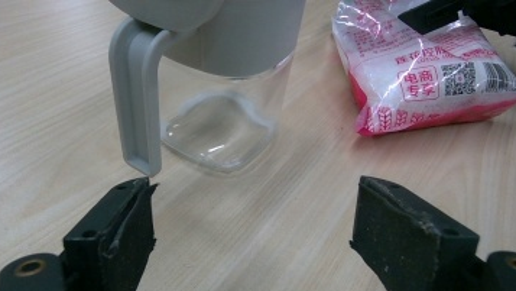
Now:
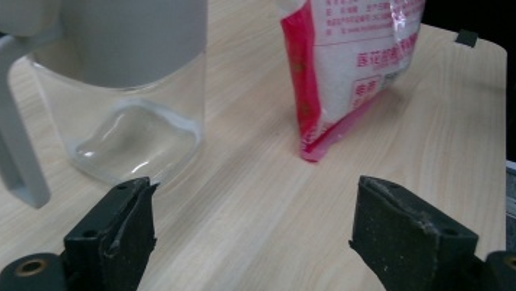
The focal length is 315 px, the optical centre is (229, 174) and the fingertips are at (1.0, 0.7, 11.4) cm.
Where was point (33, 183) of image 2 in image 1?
[153, 155]
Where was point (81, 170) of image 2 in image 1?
[172, 148]
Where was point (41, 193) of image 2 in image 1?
[156, 164]
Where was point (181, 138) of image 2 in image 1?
[255, 128]
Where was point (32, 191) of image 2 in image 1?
[150, 162]
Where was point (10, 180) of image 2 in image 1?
[128, 152]
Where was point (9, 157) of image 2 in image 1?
[136, 131]
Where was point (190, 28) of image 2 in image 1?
[290, 30]
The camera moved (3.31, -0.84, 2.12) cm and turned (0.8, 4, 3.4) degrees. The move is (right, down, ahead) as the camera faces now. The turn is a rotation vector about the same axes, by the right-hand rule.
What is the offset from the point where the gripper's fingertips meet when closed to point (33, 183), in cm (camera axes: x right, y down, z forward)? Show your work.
Match in image 1: (153, 155)
Lens distortion: small
With the camera's turn undone = (153, 155) rotated by (-0.8, -4, -3.4) degrees = (128, 164)
Parallax in x = 128 - 33 = 95 px
Pixels from centre = 128 - 229 = -101 px
Depth = (focal length · move right - pixels from centre · move ahead) / parallax = (315 · 3.31 - (-101) · 2.12) / 95 = (1042.65 - (-214.12)) / 95 = 1256.77 / 95 = 13.2 cm
Right of the camera = (x - centre x) · depth / focal length = (33 - 229) · 13.2 / 315 = -8.2 cm
Down from the camera = (y - centre y) · depth / focal length = (183 - 174) · 13.2 / 315 = 0.4 cm
From the fingertips = (right, down, depth) - fingertips = (-8.2, 0.4, 13.2) - (1.0, 0.7, 11.4) = (-9.2, -0.3, 1.8) cm
Is that point where the fingertips would close? no
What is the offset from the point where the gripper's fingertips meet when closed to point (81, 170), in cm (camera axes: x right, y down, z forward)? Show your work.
Match in image 1: (172, 148)
Lens distortion: small
With the camera's turn undone = (172, 148) rotated by (-0.8, -4, -3.4) degrees = (148, 156)
Parallax in x = 148 - 81 = 67 px
Pixels from centre = 148 - 229 = -81 px
Depth = (focal length · move right - pixels from centre · move ahead) / parallax = (315 · 3.31 - (-81) · 2.12) / 67 = (1042.65 - (-171.72)) / 67 = 1214.37 / 67 = 18.1 cm
Right of the camera = (x - centre x) · depth / focal length = (81 - 229) · 18.1 / 315 = -8.5 cm
Down from the camera = (y - centre y) · depth / focal length = (170 - 174) · 18.1 / 315 = -0.2 cm
From the fingertips = (right, down, depth) - fingertips = (-8.5, -0.2, 18.1) - (1.0, 0.7, 11.4) = (-9.5, -0.9, 6.7) cm
Is that point where the fingertips would close? no
